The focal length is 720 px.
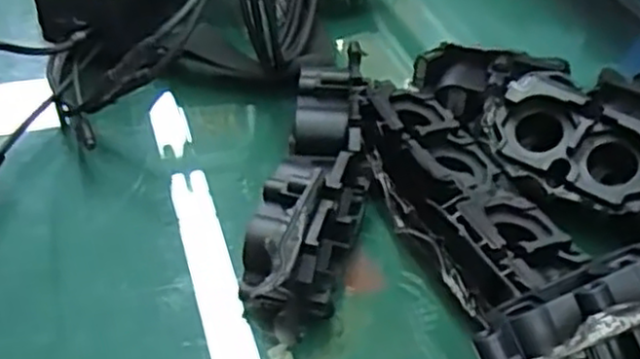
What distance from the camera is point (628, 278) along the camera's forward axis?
0.280 meters

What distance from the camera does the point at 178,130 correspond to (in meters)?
1.544

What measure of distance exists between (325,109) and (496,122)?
0.350ft

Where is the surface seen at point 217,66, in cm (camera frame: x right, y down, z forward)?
(-7.6, -8.4, 54.1)

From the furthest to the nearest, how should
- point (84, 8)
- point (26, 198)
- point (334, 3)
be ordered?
point (334, 3)
point (84, 8)
point (26, 198)

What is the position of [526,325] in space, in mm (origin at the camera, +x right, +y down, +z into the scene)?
(80, 57, 280)

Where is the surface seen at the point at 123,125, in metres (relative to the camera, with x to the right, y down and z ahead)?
(-0.162, -0.045, 0.593)

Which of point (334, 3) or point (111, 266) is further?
point (334, 3)

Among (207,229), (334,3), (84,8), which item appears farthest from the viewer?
(207,229)

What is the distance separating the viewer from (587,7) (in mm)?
821

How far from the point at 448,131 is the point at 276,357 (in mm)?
170

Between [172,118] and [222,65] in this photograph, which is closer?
[222,65]

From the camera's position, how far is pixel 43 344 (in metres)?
0.369

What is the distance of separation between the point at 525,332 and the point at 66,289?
24.8 cm

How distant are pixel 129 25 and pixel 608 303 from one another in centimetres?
39.8

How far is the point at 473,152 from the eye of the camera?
0.435 metres

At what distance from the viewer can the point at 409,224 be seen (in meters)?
0.423

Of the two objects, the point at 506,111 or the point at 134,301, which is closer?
the point at 134,301

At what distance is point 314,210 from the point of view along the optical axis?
14.58 inches

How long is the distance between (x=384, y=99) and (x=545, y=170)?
10.5 centimetres

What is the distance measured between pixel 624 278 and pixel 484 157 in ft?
0.534

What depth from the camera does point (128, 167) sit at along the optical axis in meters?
0.485

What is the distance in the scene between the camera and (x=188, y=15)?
0.444m
